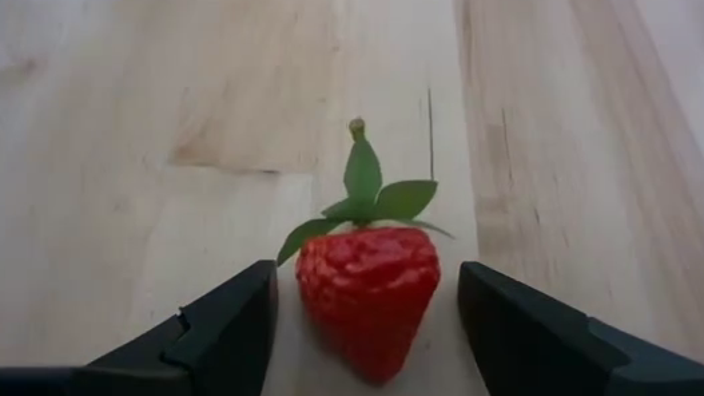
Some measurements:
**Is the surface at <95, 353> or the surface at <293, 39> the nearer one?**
the surface at <95, 353>

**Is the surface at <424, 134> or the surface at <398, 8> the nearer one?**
the surface at <424, 134>

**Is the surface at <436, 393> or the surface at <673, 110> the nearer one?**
the surface at <436, 393>

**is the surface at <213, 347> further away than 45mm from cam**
yes

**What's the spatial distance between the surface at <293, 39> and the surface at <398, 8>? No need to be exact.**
approximately 44mm

